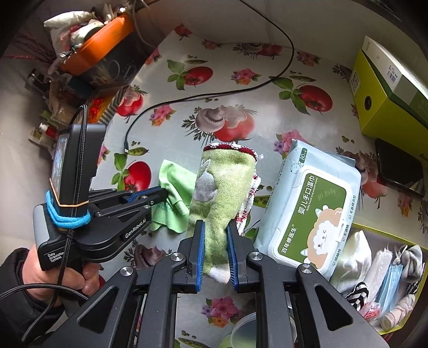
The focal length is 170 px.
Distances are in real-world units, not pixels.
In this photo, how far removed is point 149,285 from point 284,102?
296mm

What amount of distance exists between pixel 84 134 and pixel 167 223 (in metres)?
0.17

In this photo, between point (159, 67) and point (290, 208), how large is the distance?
1.288 ft

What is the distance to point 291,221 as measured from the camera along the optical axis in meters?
0.13

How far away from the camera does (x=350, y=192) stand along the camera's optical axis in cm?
12.2

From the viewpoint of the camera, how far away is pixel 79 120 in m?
0.42

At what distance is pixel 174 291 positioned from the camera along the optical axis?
65 millimetres

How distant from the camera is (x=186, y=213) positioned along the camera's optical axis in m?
0.22

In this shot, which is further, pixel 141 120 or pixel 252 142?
pixel 141 120

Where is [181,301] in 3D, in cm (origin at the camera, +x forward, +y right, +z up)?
(19.3, -4.7, -17.5)

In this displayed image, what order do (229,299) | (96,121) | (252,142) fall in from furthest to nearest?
1. (96,121)
2. (252,142)
3. (229,299)

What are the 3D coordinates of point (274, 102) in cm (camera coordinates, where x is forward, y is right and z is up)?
(24.2, 10.3, 13.5)

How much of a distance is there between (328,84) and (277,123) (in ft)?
0.55

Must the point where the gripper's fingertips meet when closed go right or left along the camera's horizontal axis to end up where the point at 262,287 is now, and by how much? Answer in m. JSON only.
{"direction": "right", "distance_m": 0.019}

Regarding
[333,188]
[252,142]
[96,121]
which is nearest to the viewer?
[333,188]

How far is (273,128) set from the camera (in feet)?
0.76

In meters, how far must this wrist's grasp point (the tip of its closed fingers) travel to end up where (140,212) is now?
0.07

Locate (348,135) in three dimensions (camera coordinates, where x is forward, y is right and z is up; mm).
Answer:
(193, 219, 75)

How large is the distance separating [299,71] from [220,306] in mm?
436

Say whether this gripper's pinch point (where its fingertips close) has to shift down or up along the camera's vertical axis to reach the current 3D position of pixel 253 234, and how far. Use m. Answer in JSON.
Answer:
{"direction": "down", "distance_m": 0.030}

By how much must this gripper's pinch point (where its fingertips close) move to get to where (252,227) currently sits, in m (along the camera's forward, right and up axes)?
(0.071, 0.048, -0.021)

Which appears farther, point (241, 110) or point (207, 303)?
point (241, 110)

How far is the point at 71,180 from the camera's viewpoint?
0.267 ft

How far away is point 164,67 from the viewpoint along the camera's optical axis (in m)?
0.31

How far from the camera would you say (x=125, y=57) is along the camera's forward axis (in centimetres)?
34.9

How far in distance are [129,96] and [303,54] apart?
1.350 feet
